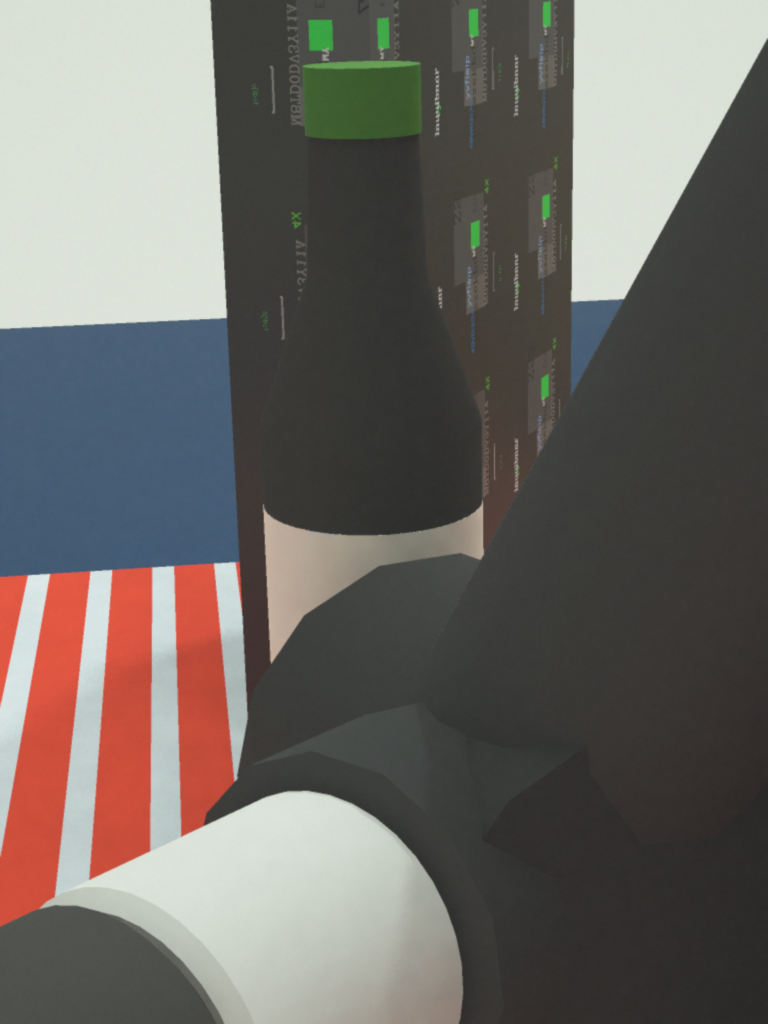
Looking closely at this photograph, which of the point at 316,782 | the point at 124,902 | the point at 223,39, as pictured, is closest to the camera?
the point at 124,902

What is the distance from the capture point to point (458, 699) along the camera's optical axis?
35.0cm

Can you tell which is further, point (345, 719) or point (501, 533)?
point (345, 719)

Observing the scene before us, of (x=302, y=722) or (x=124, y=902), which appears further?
(x=302, y=722)

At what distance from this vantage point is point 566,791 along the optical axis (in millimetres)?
331

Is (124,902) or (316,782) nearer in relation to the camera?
(124,902)

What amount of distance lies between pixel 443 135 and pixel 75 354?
4.184 meters

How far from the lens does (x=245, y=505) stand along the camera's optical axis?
575mm

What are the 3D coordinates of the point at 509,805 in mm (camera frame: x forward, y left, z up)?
(326, -24, -55)

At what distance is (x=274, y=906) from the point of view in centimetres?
29.4

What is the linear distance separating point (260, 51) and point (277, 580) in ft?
0.554

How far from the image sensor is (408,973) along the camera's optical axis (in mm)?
307

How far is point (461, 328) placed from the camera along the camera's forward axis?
0.596 meters

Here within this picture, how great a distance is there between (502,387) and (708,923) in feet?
1.026

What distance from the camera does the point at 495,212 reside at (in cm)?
61.3

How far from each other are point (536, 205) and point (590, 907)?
0.364 m

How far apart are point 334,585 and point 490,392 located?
0.635ft

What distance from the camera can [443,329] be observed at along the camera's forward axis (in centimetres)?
45.4

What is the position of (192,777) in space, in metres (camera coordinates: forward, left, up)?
(0.572, 0.063, -0.088)

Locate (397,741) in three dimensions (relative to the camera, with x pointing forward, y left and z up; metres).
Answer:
(0.344, -0.003, -0.046)

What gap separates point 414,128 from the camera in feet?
1.433

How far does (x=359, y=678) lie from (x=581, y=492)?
92 mm

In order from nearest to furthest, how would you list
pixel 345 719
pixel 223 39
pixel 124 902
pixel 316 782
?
1. pixel 124 902
2. pixel 316 782
3. pixel 345 719
4. pixel 223 39
